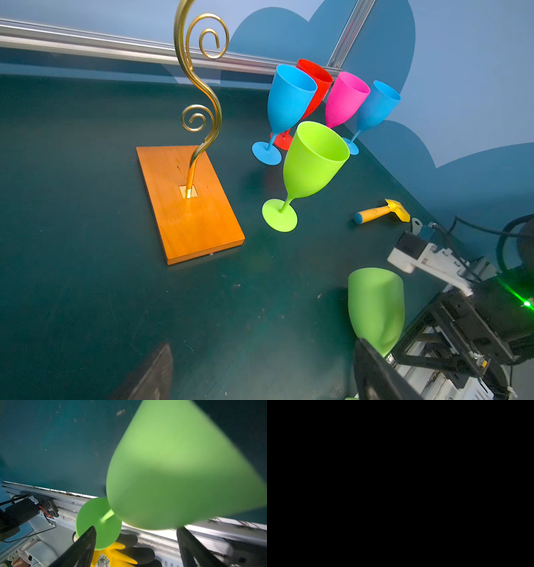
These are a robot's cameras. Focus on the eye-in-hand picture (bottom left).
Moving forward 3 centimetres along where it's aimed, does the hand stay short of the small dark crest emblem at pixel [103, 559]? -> Yes
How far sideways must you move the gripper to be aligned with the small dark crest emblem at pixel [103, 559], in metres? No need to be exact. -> 0.07 metres left
